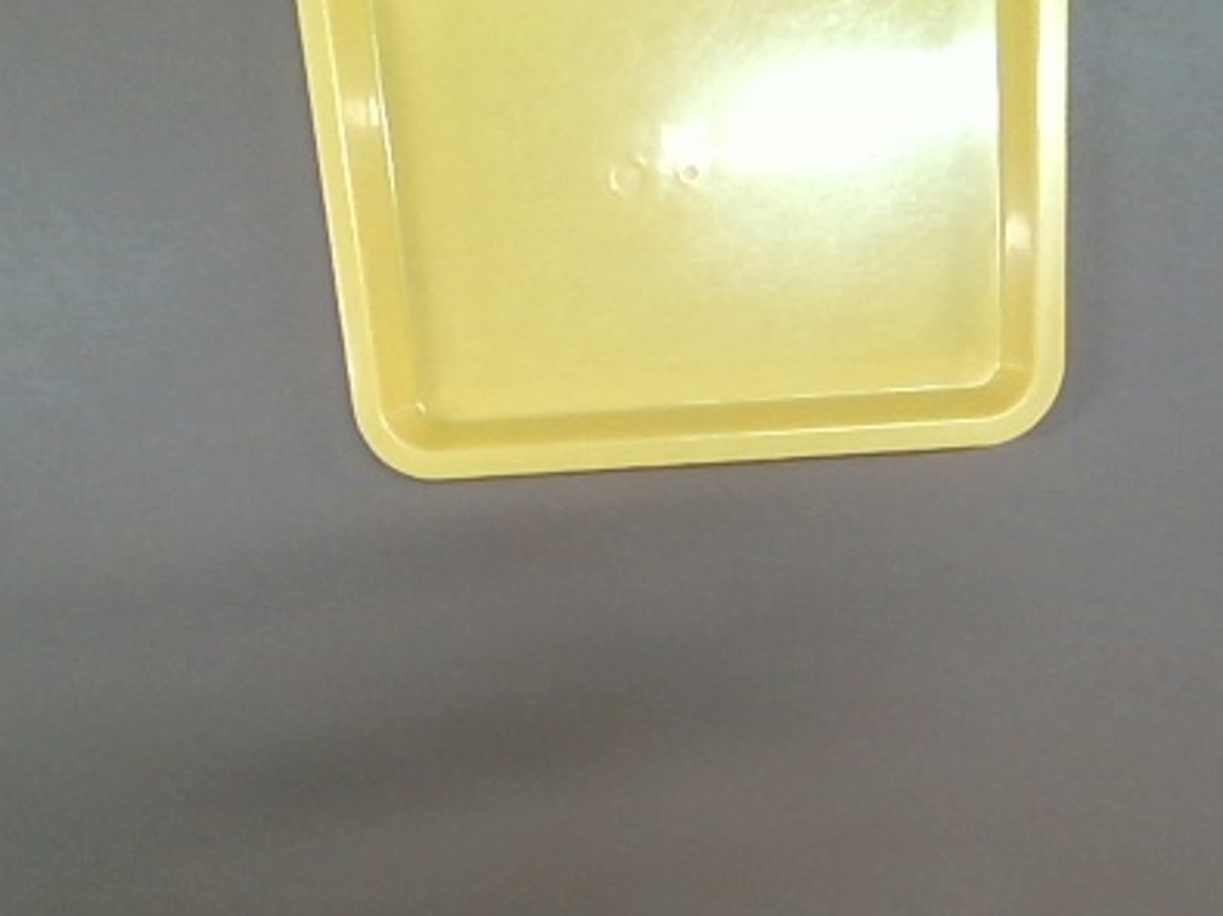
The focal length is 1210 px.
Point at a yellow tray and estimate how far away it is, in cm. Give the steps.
Pixel: (696, 138)
Edges: (321, 169), (1063, 169)
Size in the image = 1063 - 321 = 742 px
Real size: about 33.0 cm
Distance = focal length * real size / size in the image = 1210 * 33.0 / 742 = 53.8 cm
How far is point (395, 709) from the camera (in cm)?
63.7
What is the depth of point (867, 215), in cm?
55.6
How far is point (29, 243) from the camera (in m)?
0.582
